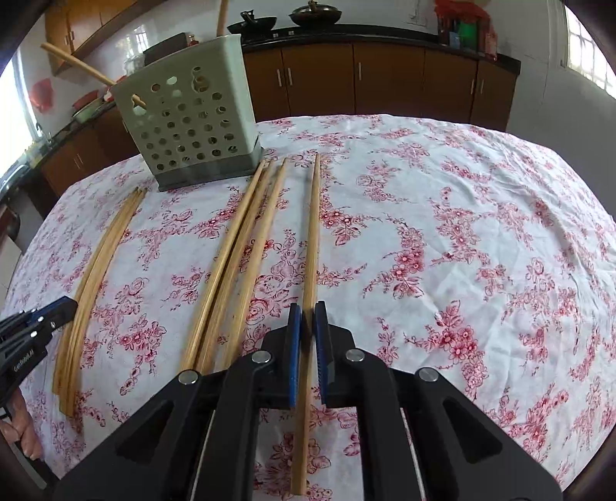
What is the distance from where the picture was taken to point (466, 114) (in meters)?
1.075

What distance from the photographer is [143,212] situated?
0.212 meters

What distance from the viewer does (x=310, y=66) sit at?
0.976m

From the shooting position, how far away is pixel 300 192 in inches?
7.82

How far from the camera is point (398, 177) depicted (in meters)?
0.205

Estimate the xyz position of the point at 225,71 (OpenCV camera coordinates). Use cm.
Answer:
(-6.6, -14.3, 14.1)

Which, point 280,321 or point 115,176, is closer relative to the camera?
point 280,321

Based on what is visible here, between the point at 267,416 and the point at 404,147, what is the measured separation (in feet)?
0.928

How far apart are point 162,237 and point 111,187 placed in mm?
228

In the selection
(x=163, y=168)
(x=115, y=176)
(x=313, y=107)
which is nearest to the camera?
(x=163, y=168)

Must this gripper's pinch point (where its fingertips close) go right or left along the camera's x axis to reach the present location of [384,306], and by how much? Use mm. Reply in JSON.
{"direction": "right", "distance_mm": 42}

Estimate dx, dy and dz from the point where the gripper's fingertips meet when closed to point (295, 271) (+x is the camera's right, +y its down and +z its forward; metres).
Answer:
(-0.008, -0.024, 0.019)

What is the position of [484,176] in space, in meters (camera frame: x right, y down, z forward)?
(0.199, -0.083, 0.202)

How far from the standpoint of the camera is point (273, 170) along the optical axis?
0.743 ft

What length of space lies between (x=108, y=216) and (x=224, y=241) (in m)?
0.206

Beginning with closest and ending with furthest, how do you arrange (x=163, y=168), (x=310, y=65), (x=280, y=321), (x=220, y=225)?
(x=280, y=321), (x=220, y=225), (x=163, y=168), (x=310, y=65)

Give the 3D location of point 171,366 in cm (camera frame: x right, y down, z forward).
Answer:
(-8.1, 6.9, 11.2)

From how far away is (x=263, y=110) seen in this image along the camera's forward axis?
1.177 meters

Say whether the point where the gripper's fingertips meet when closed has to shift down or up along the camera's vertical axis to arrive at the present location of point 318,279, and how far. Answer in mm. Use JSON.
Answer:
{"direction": "up", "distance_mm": 19}

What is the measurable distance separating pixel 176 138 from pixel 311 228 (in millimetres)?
161

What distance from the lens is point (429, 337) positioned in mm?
111

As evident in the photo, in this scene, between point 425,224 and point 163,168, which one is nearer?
point 425,224

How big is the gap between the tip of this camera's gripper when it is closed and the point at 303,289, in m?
0.016

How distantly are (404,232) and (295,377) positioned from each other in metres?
0.126

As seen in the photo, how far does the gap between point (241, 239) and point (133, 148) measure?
1.791m

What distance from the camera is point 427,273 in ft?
0.448

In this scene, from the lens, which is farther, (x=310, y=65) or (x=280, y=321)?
(x=310, y=65)
